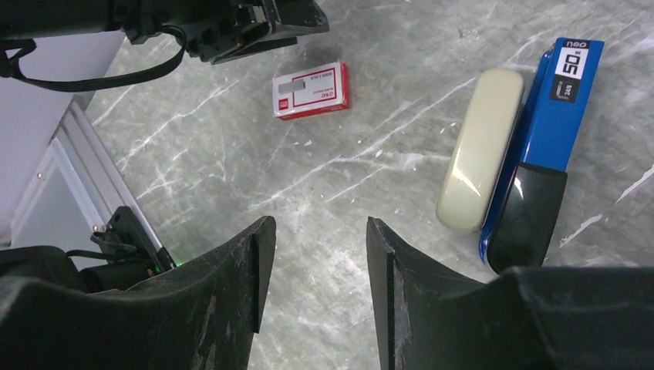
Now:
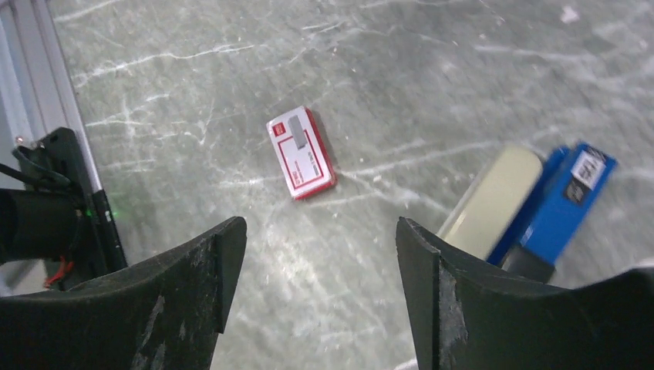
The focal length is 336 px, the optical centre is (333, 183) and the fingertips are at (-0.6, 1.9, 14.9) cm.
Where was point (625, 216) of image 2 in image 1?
[647, 96]
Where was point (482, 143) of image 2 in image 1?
[466, 82]
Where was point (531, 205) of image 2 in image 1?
[527, 121]
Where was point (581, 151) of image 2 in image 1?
[561, 48]
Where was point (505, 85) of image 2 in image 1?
[470, 17]
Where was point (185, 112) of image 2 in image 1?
[204, 158]
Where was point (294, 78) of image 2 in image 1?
[279, 92]
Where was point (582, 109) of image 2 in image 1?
[557, 6]
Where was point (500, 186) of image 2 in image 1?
[486, 114]
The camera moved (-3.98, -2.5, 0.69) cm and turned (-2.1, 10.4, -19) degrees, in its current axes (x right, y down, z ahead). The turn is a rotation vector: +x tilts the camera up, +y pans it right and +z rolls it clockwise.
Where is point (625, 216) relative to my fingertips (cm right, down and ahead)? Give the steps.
In image 1: (647, 96)
Lens distortion: small
Without the rotation = (647, 96) rotated by (2.1, -10.4, 19) degrees = (561, 180)
Parallax in x = 561 - 625 = -64 px
Pixels from centre = 561 - 333 = 228 px
Depth = (focal length * move right - pixels from centre * move ahead) / parallax = (336 * (-3.98) - 228 * 0.69) / (-64) = (-1337.28 - 157.32) / (-64) = -1494.6 / (-64) = 23.4 cm
Right of the camera ~ 20.7 cm
Down from the camera ~ 2.4 cm
From the fingertips = (right, down, depth) - fingertips = (20.7, 2.4, 23.4) - (-0.6, 1.9, 14.9) = (21.3, 0.5, 8.5) cm
Between the fingers? no
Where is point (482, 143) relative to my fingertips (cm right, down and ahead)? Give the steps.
In image 1: (466, 82)
Lens distortion: small
Without the rotation = (466, 82) rotated by (2.1, -10.4, 19) degrees = (427, 112)
Parallax in x = 427 - 482 = -55 px
Pixels from centre = 427 - 333 = 94 px
Depth = (focal length * move right - pixels from centre * move ahead) / parallax = (336 * (-3.98) - 94 * 0.69) / (-55) = (-1337.28 - 64.86) / (-55) = -1402.14 / (-55) = 25.5 cm
Right of the camera = (x - centre x) * depth / focal length = (482 - 333) * 25.5 / 336 = 11.3 cm
Down from the camera = (y - centre y) * depth / focal length = (143 - 183) * 25.5 / 336 = -3.0 cm
From the fingertips = (right, down, depth) - fingertips = (11.3, -3.0, 25.5) - (-0.6, 1.9, 14.9) = (11.9, -4.9, 10.6) cm
Between the fingers? no
